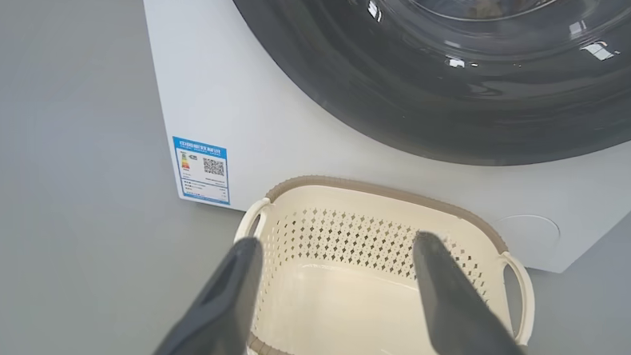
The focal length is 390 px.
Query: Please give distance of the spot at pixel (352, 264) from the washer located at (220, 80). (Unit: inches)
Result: Best guess: 10.4 in.
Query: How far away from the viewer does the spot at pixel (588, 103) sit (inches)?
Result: About 12.1 in from the camera.
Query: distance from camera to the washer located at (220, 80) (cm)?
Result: It's 42.3 cm away.
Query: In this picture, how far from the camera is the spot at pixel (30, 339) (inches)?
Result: Looks like 14.4 in.
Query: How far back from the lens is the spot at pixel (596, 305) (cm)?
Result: The depth is 51.2 cm.
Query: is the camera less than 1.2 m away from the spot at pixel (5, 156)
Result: yep
